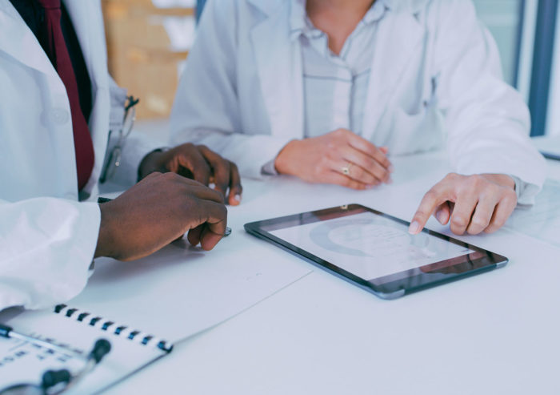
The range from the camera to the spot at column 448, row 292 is 65 centimeters.
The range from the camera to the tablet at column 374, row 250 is 71 centimeters.
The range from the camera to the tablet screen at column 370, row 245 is 72 centimeters.
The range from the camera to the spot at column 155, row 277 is 67 centimeters.
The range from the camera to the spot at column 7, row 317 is 60 centimeters.
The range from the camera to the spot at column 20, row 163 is 84 centimeters.
